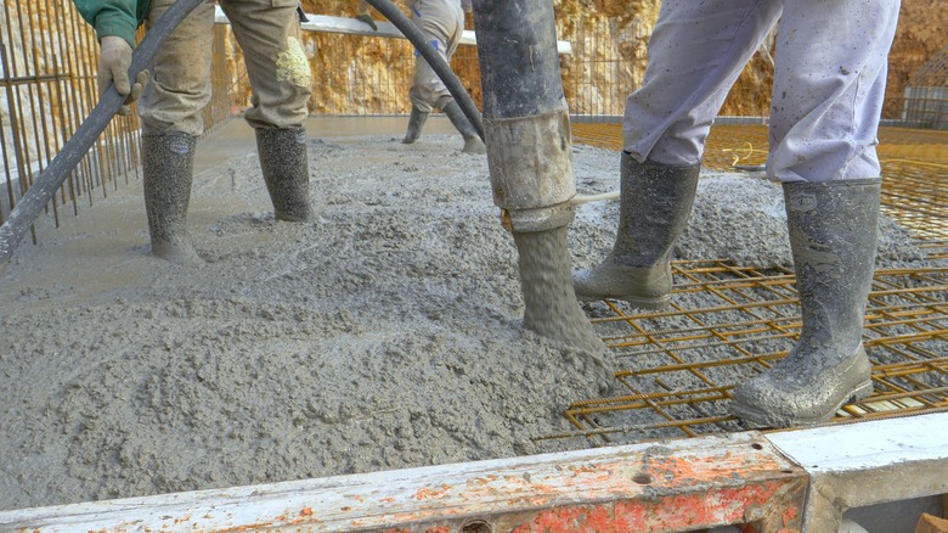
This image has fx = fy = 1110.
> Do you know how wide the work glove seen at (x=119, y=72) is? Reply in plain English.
Somewhere near 0.4 ft.
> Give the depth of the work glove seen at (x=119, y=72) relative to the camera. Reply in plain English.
Its depth is about 8.1 ft.
